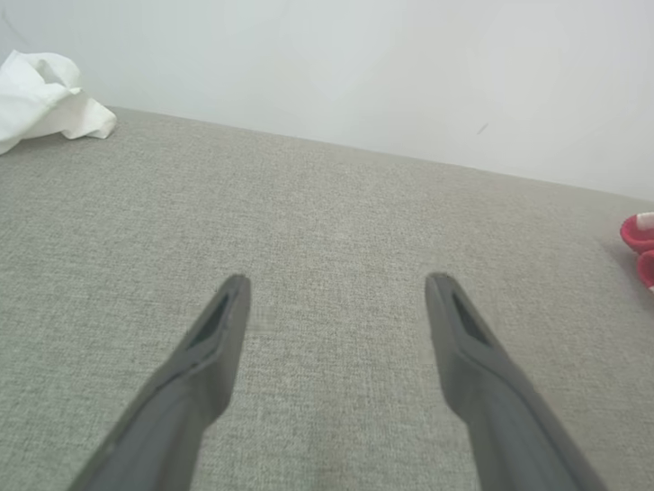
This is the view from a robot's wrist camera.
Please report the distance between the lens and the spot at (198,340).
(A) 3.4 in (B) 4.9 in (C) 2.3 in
A
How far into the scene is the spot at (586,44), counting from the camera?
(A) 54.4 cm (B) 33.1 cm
A
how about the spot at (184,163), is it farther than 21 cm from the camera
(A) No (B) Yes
B
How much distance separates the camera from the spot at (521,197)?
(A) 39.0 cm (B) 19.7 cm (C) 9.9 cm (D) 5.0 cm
A
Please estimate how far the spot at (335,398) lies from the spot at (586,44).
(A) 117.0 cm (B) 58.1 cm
B
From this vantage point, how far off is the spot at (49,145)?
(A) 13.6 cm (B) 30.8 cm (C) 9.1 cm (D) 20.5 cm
B
